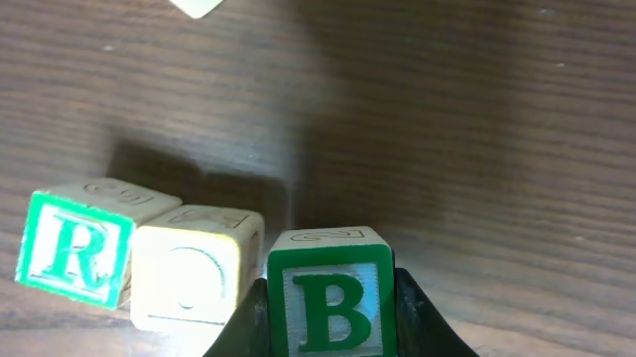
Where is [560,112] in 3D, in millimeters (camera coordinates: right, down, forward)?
(79, -22, 114)

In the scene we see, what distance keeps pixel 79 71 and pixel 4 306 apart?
0.094m

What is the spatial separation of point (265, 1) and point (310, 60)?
24mm

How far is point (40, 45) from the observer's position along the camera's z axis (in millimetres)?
121

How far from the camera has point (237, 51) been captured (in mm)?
117

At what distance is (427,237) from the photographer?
4.77 inches

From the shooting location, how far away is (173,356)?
0.132m

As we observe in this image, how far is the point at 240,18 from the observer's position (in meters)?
0.116

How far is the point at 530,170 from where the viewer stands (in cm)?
11.6

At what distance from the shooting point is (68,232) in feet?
0.315

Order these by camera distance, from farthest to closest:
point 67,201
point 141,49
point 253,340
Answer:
point 141,49, point 67,201, point 253,340

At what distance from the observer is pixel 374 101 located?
11.7 cm

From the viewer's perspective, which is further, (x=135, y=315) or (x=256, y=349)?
(x=135, y=315)

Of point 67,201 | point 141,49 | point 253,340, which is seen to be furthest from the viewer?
point 141,49

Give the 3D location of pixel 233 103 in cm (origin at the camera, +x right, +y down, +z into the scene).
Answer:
(-2.8, -2.5, 11.9)

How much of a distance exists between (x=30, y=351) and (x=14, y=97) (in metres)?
0.096

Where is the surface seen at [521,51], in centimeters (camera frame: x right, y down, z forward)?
(6.6, -4.1, 11.2)

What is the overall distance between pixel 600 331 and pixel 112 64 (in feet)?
0.634

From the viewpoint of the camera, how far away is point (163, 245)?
0.095 meters

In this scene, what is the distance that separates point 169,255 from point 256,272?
0.099 ft

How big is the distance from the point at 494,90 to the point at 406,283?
0.072 metres

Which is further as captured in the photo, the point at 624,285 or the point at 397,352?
the point at 624,285

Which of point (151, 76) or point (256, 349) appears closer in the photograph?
point (256, 349)
